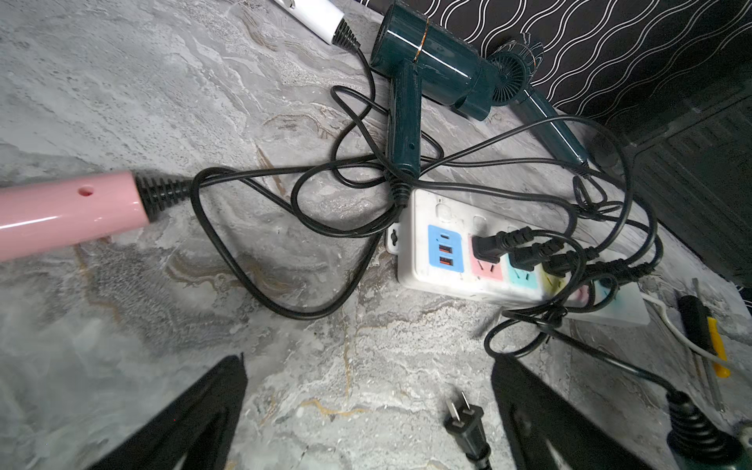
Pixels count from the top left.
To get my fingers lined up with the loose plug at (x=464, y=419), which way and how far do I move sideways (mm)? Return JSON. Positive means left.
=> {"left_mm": -68}
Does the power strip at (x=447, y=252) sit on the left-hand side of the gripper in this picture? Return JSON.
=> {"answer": false}
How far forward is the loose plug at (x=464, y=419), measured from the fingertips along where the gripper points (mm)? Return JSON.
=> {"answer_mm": 47}
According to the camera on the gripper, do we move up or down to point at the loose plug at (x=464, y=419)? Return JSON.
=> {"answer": "down"}
